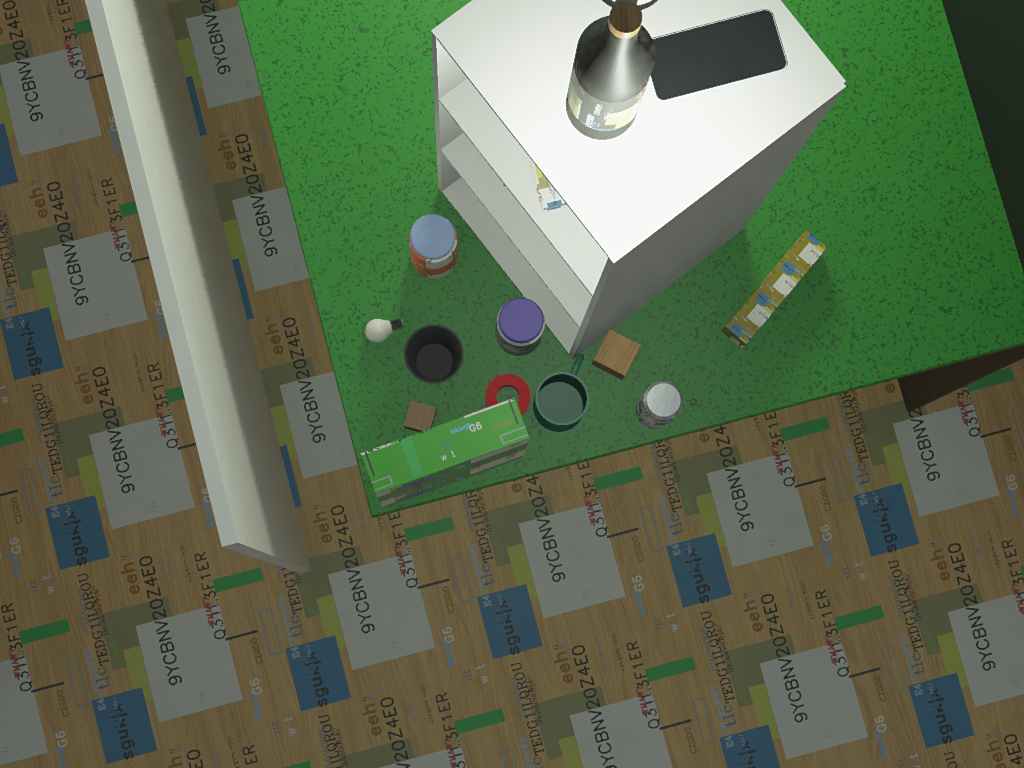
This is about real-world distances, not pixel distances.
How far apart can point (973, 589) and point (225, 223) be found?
1.541 meters

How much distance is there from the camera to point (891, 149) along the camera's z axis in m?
2.847

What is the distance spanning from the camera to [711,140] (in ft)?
6.798

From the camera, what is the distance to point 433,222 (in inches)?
104.91

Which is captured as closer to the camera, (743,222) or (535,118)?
(535,118)

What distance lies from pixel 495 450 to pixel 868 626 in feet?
4.527

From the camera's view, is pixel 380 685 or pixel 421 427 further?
pixel 380 685

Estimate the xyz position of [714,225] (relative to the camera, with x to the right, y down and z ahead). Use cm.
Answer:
(25.2, -19.7, 246.5)

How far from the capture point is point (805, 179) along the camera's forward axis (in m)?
2.839

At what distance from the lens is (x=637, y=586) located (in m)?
3.636

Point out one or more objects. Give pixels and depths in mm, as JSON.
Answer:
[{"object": "mug", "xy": [561, 399], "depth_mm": 2786}, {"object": "block", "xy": [419, 417], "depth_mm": 2746}]

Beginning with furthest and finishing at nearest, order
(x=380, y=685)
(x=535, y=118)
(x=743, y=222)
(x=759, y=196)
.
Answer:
(x=380, y=685) → (x=743, y=222) → (x=759, y=196) → (x=535, y=118)

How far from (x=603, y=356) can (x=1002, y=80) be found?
2.172 feet

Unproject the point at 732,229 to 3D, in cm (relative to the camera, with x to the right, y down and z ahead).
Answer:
(30.1, -21.1, 270.5)

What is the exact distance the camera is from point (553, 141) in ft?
6.782

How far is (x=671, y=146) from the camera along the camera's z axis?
6.791 feet

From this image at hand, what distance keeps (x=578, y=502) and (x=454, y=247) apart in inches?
42.15

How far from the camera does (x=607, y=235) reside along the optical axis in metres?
2.057
